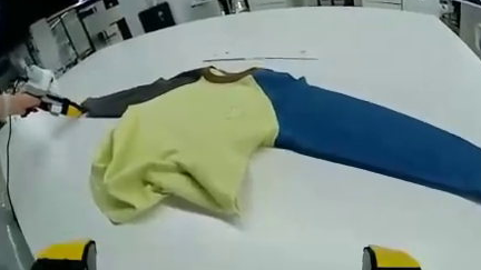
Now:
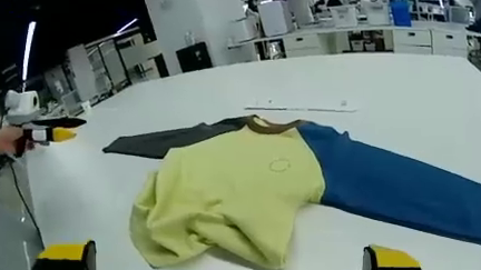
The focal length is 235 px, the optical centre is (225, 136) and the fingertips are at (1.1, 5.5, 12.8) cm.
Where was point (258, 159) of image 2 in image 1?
[213, 108]
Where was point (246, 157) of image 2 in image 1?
[201, 107]
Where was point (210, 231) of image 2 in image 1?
[165, 180]
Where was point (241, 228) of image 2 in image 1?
[193, 175]
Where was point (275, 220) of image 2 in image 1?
[227, 165]
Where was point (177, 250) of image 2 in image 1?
[134, 202]
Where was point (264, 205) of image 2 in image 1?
[216, 150]
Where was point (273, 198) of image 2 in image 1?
[226, 144]
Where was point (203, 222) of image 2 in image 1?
[157, 172]
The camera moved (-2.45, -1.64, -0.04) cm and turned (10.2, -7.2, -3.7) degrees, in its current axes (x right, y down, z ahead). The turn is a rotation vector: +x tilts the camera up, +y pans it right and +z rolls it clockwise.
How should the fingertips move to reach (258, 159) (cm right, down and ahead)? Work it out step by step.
In image 1: (213, 108)
Lens distortion: small
Without the rotation = (213, 108) rotated by (-10.2, 7.2, 3.7) degrees = (243, 150)
Parallax in x = 243 - 258 = -15 px
Pixels from centre = 243 - 225 = 18 px
Depth = (focal length * move right - pixels from centre * move ahead) / parallax = (235 * (-2.45) - 18 * (-0.04)) / (-15) = (-575.75 - (-0.72)) / (-15) = -575.03 / (-15) = 38.3 cm
Right of the camera = (x - centre x) * depth / focal length = (258 - 225) * 38.3 / 235 = 5.4 cm
Down from the camera = (y - centre y) * depth / focal length = (159 - 136) * 38.3 / 235 = 3.7 cm
Offset = (right, down, depth) - fingertips = (5.4, 3.7, 38.3) - (1.1, 5.5, 12.8) = (4.3, -1.8, 25.5) cm
Is that point where the fingertips would close? no
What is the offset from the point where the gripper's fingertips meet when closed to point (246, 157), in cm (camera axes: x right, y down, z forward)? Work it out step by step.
In image 1: (201, 107)
Lens distortion: small
Without the rotation = (201, 107) rotated by (-10.2, 7.2, 3.7) degrees = (231, 149)
Parallax in x = 231 - 246 = -15 px
Pixels from centre = 231 - 225 = 6 px
Depth = (focal length * move right - pixels from centre * move ahead) / parallax = (235 * (-2.45) - 6 * (-0.04)) / (-15) = (-575.75 - (-0.24)) / (-15) = -575.51 / (-15) = 38.4 cm
Right of the camera = (x - centre x) * depth / focal length = (246 - 225) * 38.4 / 235 = 3.4 cm
Down from the camera = (y - centre y) * depth / focal length = (157 - 136) * 38.4 / 235 = 3.4 cm
Offset = (right, down, depth) - fingertips = (3.4, 3.4, 38.4) - (1.1, 5.5, 12.8) = (2.3, -2.1, 25.6) cm
Is that point where the fingertips would close? no
